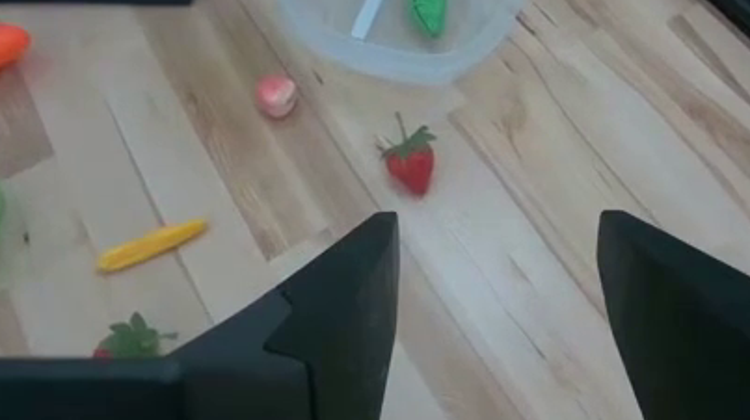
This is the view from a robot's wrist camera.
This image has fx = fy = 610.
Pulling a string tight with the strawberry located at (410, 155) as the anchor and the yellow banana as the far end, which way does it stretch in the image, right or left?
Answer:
left
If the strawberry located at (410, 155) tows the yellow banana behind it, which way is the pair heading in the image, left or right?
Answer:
right
